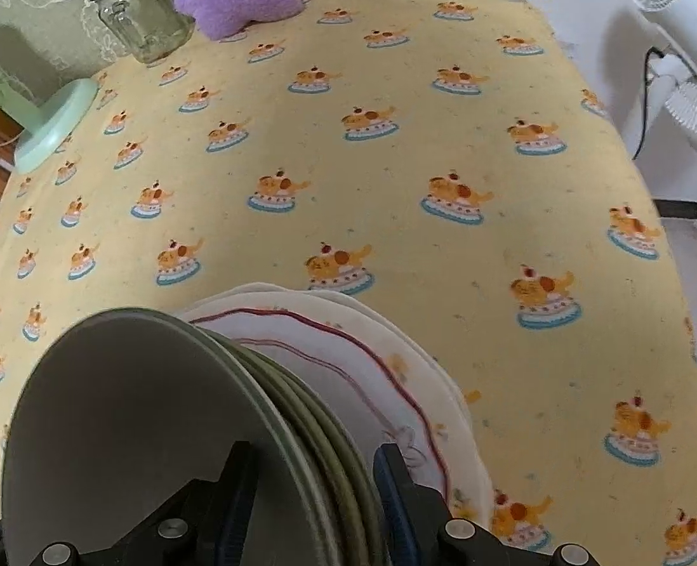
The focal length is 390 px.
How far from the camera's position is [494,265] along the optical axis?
20.4 cm

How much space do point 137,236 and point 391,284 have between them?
202mm

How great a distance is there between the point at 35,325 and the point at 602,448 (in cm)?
43.8

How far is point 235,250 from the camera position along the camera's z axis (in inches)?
9.64

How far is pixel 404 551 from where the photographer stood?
7.0 cm

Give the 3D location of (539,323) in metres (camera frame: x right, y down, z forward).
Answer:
(0.100, 0.017, 0.186)

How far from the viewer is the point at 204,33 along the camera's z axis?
369mm

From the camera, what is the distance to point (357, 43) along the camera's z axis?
1.010 ft

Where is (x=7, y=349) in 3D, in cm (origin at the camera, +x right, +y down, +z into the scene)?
(-34.1, 4.8, 27.9)

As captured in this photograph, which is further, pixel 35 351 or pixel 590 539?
pixel 35 351

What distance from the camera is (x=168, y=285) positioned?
0.248m

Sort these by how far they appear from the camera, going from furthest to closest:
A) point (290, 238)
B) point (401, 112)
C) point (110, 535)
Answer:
point (401, 112) → point (290, 238) → point (110, 535)

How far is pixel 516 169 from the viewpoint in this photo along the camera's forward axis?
0.225 metres

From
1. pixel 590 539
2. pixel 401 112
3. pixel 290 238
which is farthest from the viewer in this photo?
pixel 401 112

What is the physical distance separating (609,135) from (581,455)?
0.713ft

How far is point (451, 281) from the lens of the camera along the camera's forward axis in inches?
8.09

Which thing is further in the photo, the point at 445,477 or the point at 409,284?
the point at 409,284

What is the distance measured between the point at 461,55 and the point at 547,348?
9.52 inches

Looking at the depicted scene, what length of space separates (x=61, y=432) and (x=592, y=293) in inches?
9.92

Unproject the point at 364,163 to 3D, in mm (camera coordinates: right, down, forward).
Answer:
(11, -79, 249)

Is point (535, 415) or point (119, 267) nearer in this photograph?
point (535, 415)

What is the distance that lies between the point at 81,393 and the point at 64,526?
0.054 m

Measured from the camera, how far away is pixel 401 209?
0.229 metres
